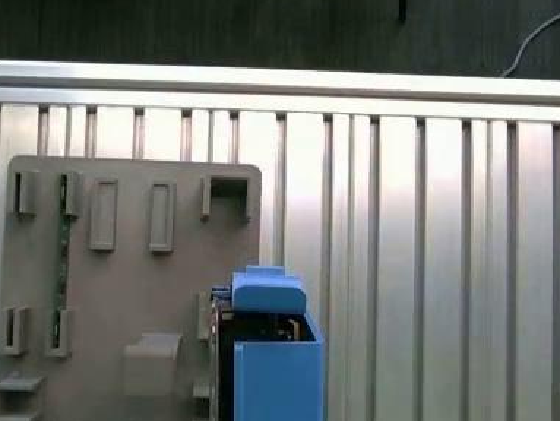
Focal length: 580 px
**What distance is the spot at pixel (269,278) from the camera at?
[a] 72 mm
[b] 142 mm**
[b] 142 mm

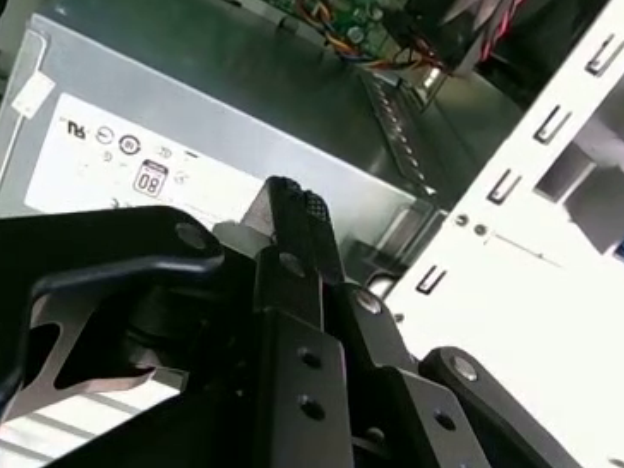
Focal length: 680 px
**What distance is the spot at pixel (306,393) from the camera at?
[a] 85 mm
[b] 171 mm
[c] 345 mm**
[a] 85 mm

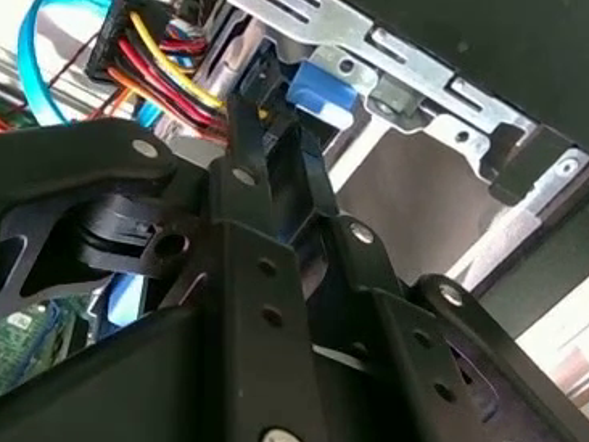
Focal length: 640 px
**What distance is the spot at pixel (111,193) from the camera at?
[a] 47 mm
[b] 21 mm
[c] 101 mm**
[c] 101 mm

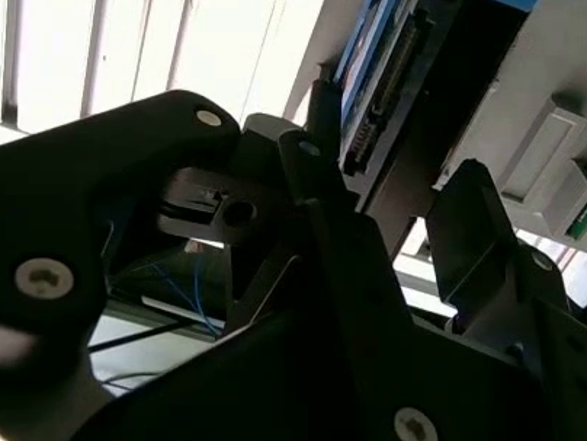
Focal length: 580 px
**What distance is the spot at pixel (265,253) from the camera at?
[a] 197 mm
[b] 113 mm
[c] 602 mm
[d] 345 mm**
[b] 113 mm

